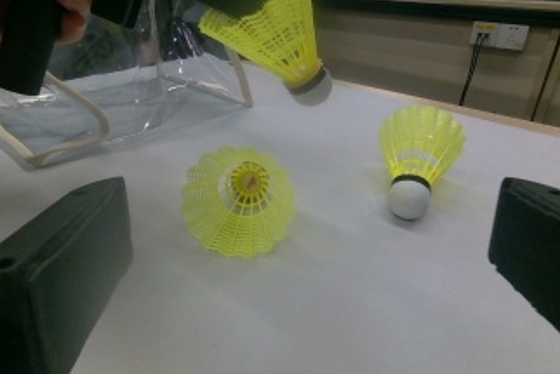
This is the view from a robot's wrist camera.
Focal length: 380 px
What's the z-distance of the yellow plastic shuttlecock located at x=421, y=133 from the camera?
(A) 157mm
(B) 276mm
-> B
The yellow plastic shuttlecock located at x=421, y=133: how wide?
(A) 34mm
(B) 55mm
(C) 21mm
-> B
